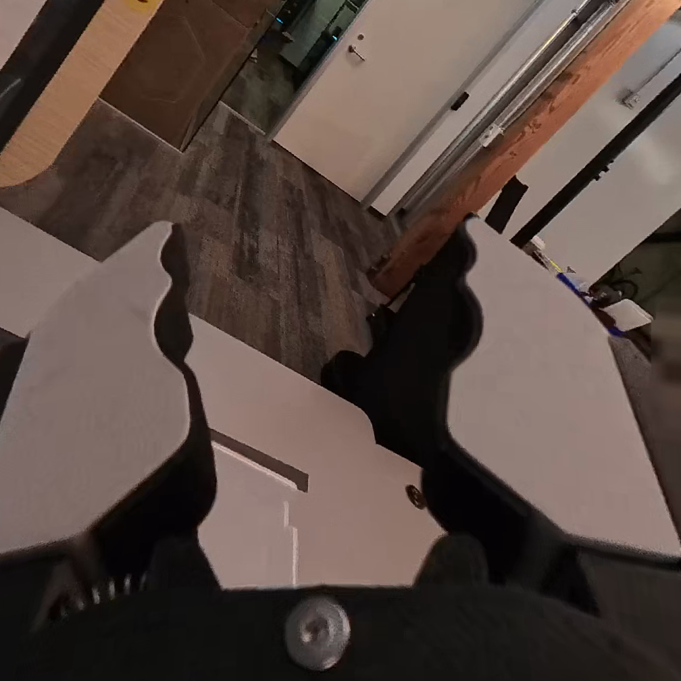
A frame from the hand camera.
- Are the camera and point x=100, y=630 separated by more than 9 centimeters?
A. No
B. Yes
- A. No
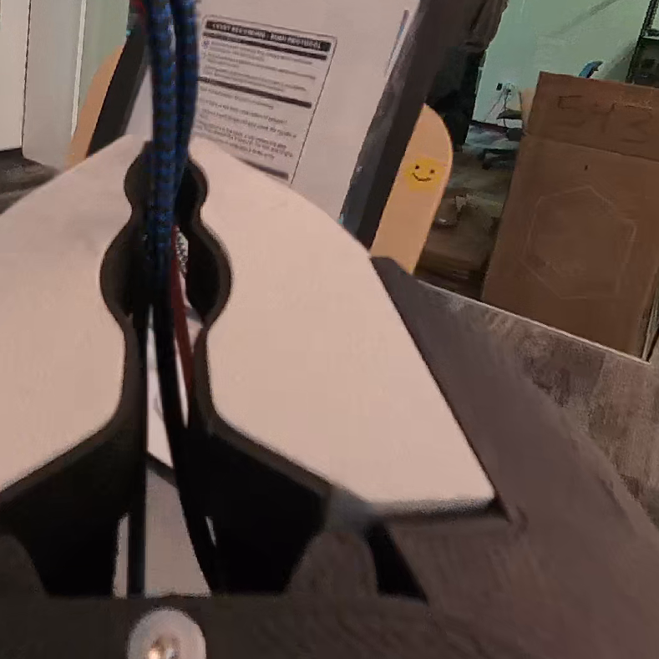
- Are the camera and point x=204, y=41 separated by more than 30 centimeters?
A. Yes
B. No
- A. Yes
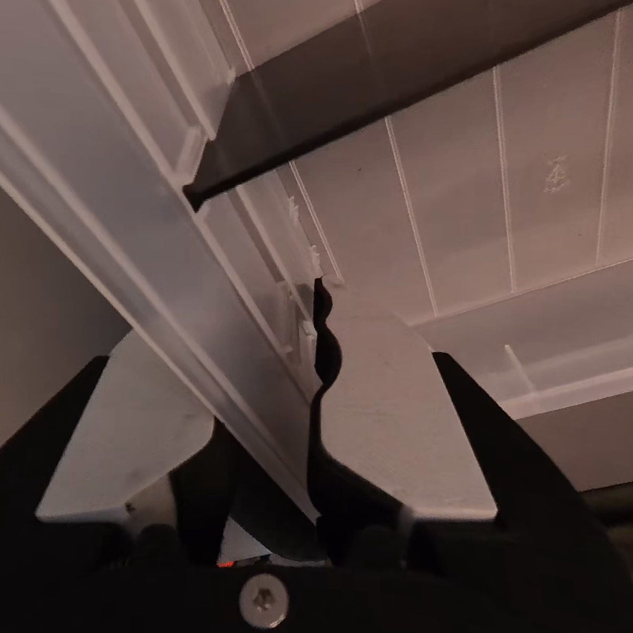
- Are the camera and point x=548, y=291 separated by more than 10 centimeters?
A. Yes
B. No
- A. Yes
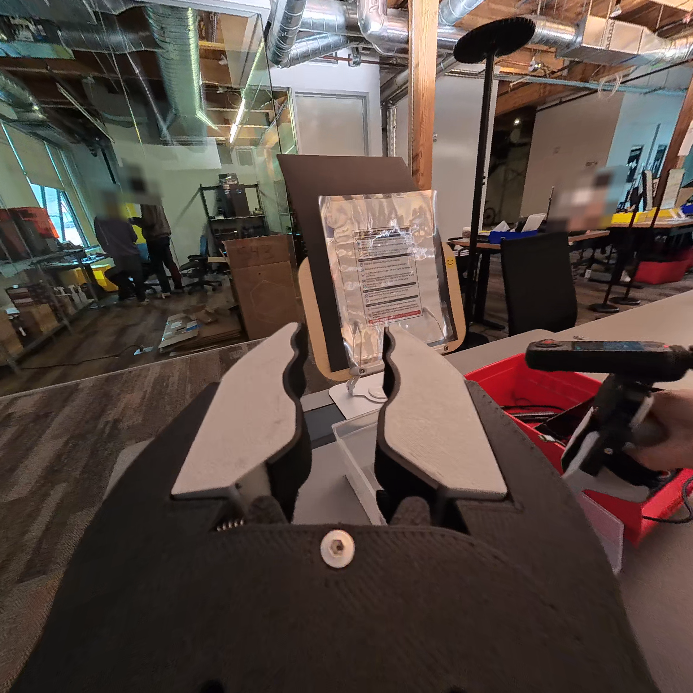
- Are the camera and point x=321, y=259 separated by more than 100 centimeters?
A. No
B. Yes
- A. No
